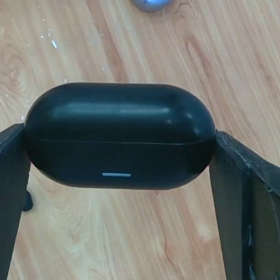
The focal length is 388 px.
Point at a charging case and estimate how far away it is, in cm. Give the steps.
Position in the image: (117, 137)
Endpoints: (23, 134), (215, 138)
Size in the image = sqrt((215 - 23)^2 + (138 - 134)^2) = 192 px
Real size ≈ 6.5 cm
Distance from the camera = focal length * real size / size in the image = 388 * 6.5 / 192 = 13.1 cm
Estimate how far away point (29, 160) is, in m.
0.148
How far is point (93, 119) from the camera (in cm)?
12.5
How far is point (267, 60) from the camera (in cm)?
46.5
